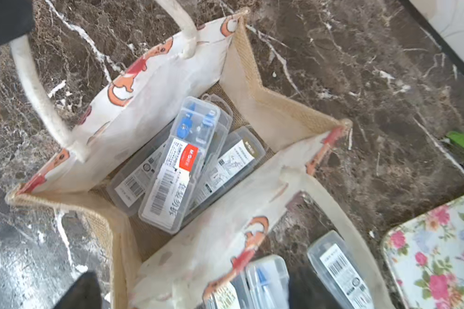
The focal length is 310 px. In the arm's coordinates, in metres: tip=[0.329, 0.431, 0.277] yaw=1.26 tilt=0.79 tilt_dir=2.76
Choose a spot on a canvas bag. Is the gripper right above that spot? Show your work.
Canvas bag: pixel (156, 287)
Going straight down, the gripper lands at: (177, 240)
Gap right in the picture: about -0.017 m
Gap up in the picture: about -0.028 m
Picture right, in the arm's axes = (cos(yaw), sin(yaw)) = (cos(1.26), sin(1.26)) = (0.306, 0.952)
Picture up, in the arm's axes = (-sin(yaw), cos(yaw)) = (-0.952, 0.306)
Move = gap right * picture right + gap up * picture up = -0.017 * (0.306, 0.952) + (-0.028) * (-0.952, 0.306) = (0.021, -0.025) m
New position = tip + move = (0.329, 0.431) + (0.021, -0.025) = (0.350, 0.406) m
Distance to move = sqrt(0.021^2 + (-0.025)^2) = 0.033 m
Lined up (within 0.02 m)? 0.033 >= 0.02, so no
